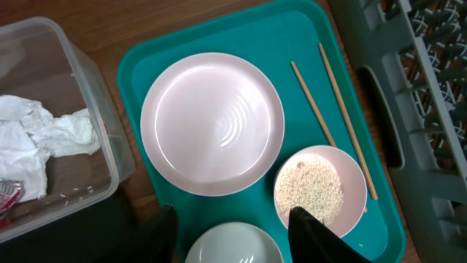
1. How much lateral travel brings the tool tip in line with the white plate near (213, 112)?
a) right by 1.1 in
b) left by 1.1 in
b
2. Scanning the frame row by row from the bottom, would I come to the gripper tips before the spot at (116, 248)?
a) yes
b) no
b
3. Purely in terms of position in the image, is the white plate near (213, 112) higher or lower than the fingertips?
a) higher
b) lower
a
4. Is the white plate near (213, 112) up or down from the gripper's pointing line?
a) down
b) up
a
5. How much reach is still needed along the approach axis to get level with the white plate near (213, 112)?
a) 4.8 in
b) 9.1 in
b
